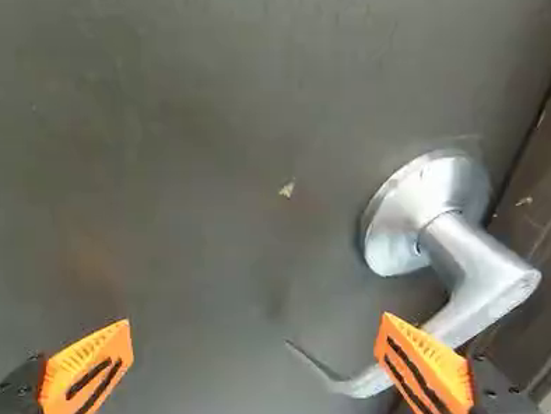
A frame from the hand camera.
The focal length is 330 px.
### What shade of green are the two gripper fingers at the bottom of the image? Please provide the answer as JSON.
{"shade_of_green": null, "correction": "The gripper fingers are orange, not green."}

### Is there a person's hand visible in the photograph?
No, there is no person's hand visible in the photograph.

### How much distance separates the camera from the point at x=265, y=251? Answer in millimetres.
185

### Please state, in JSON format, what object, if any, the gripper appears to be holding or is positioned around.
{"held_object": null, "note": "Nothing is gripped between the two fingers; the right finger overlaps the metal lever handle in the view, but whether they are in contact is unclear."}

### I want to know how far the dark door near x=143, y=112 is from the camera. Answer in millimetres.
132

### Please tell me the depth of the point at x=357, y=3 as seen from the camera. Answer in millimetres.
143

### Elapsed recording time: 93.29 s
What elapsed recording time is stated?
The stated elapsed recording time is 93.29 s.

